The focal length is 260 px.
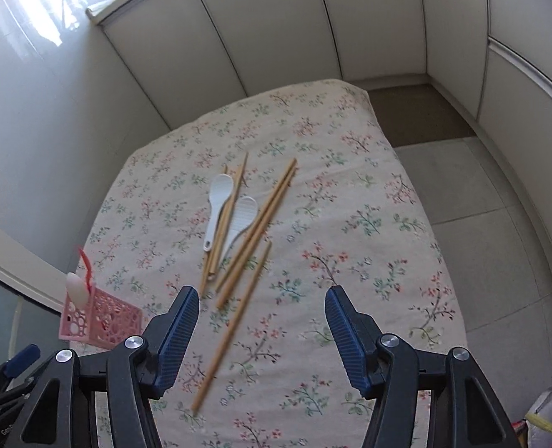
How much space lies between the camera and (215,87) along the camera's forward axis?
922 millimetres

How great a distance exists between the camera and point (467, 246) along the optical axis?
0.536 meters

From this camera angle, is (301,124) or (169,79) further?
(169,79)

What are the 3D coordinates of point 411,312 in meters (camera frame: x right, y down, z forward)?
(0.148, 0.095, 0.237)

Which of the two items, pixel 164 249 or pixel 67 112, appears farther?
pixel 67 112

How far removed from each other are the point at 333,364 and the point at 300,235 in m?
0.164

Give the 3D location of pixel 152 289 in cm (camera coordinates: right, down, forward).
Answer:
(-18.7, 10.1, 34.8)

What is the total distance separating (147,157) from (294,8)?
0.715 m

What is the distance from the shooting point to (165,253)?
38.4 centimetres

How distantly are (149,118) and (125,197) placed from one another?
1.996 ft

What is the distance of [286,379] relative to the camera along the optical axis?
0.239m

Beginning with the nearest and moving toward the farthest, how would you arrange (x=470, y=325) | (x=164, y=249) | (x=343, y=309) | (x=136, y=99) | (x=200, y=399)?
(x=343, y=309), (x=200, y=399), (x=164, y=249), (x=470, y=325), (x=136, y=99)

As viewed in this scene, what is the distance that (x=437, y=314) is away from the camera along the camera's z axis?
0.225 metres

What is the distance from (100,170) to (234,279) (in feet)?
2.106

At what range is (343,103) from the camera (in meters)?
0.449

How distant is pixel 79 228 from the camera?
547 mm

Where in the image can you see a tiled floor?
(500, 236)

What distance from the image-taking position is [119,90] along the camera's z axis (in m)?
0.747
